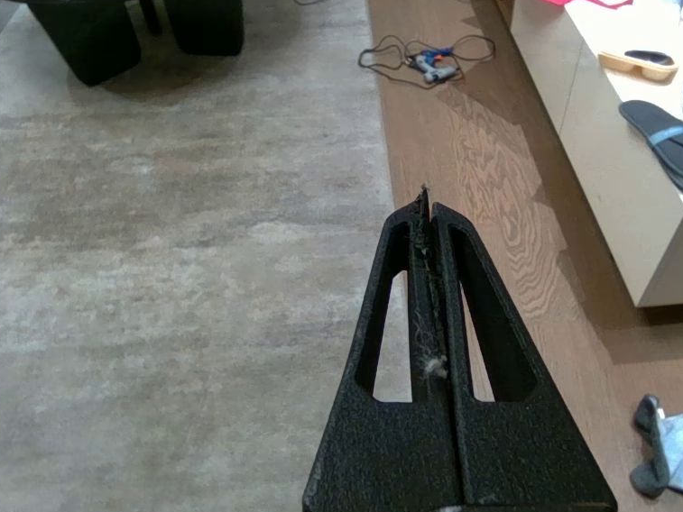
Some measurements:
Operator: Say the depth of the spot at pixel column 544, row 331.
(A) 14.7 feet
(B) 6.4 feet
(C) 4.2 feet
(D) 9.7 feet
Robot: C
Operator: Would you say the floor near column 521, row 218 lies more than 3 feet from where the camera is?
(A) Yes
(B) No
Robot: A
Operator: distance from camera to the spot at pixel column 222, row 253?
(A) 10.1 feet
(B) 4.9 feet
(C) 20.9 feet
(D) 43.3 feet
Robot: B
Operator: Please report the distance between the lens and the spot at pixel column 207, row 282.
(A) 4.7 feet
(B) 8.2 feet
(C) 2.7 feet
Robot: A
Operator: How far is the spot at pixel column 281, row 258 from where the picture was taken?
(A) 4.8 feet
(B) 8.2 feet
Robot: A
Operator: What distance separates the spot at pixel column 488, row 150 from the camera?
(A) 13.4 feet
(B) 3.5 feet
(C) 5.5 feet
(D) 8.6 feet
Robot: C
Operator: distance camera the spot at pixel column 557, row 157
(A) 5.4 feet
(B) 11.3 feet
Robot: A
